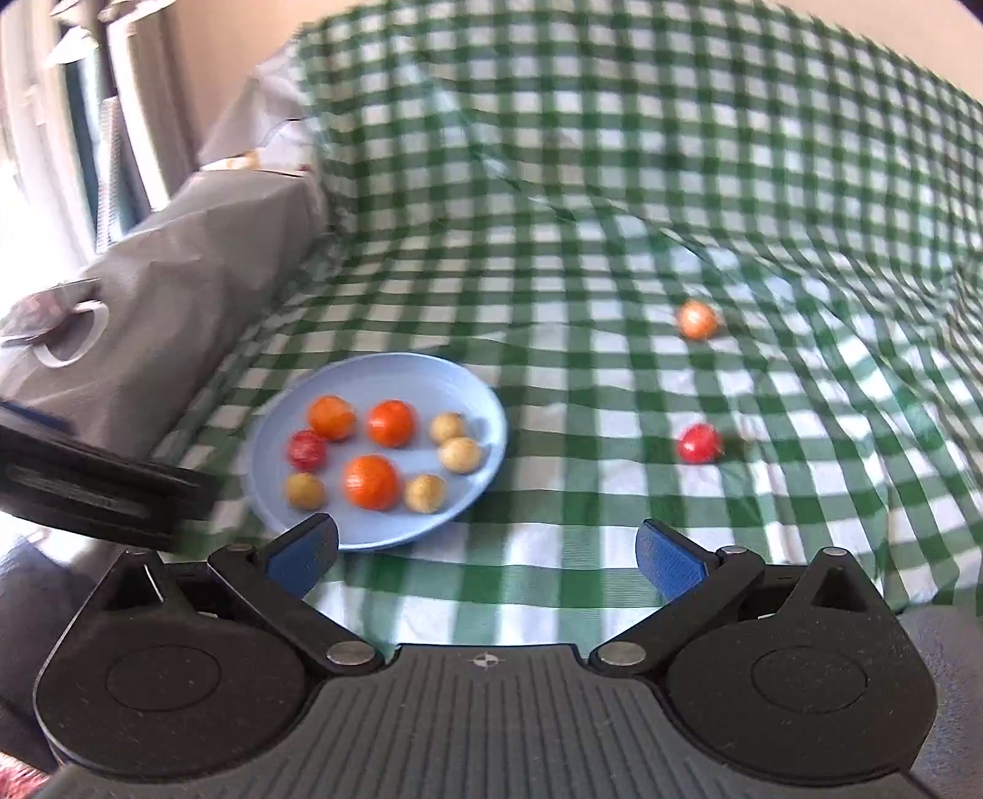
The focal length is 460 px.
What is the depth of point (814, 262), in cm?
52.7
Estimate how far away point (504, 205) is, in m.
0.615
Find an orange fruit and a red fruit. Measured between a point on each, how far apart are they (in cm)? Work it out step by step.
Orange fruit: pixel (370, 476), depth ≈ 29.5 cm
Red fruit: pixel (701, 445), depth ≈ 31.6 cm
Gap in the image plane ≈ 23.7 cm
Depth gap = 31.6 − 29.5 = 2.1 cm
Distance = √(gap in the image plane² + depth gap²) = √(23.7² + 2.1²) = 23.8 cm
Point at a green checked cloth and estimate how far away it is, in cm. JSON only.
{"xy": [537, 176], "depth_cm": 59.8}
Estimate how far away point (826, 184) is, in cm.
52.3
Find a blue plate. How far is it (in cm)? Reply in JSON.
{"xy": [431, 384], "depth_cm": 39.1}
